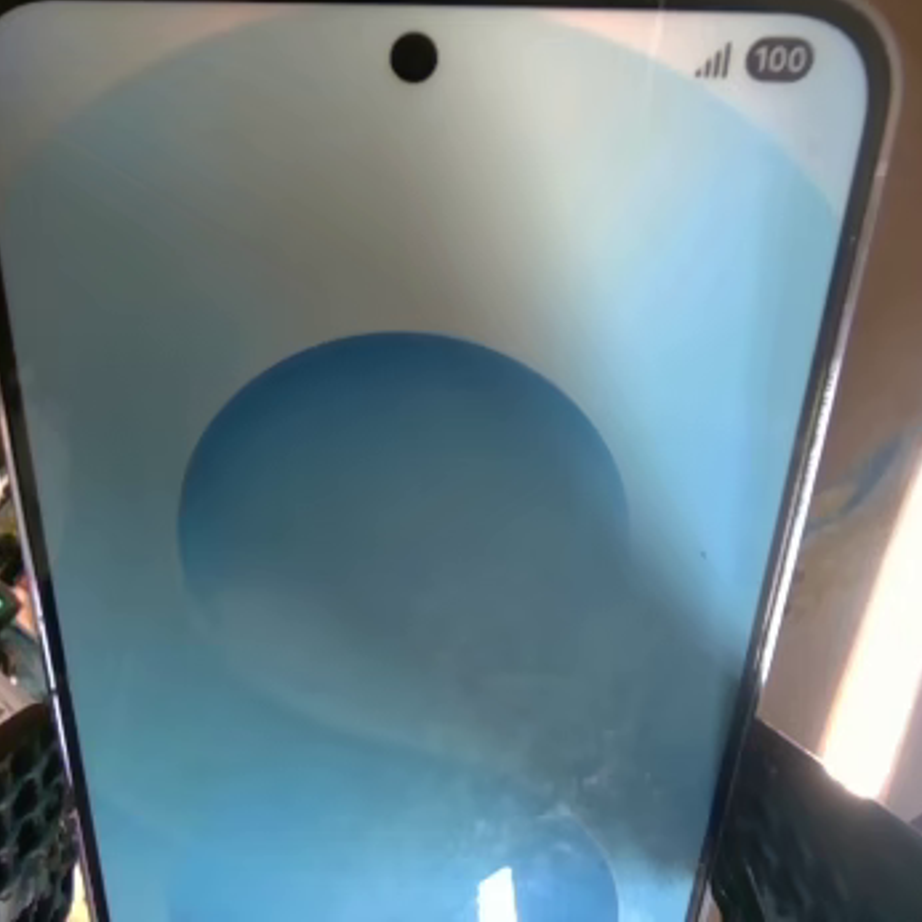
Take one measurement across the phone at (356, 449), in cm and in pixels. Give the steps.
Real span ≈ 7.0 cm
Endpoints: (9, 449), (814, 449)
Span in pixels = 814 − 9 = 805 px
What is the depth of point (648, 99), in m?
0.06
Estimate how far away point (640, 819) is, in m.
0.09
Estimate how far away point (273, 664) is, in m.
0.08
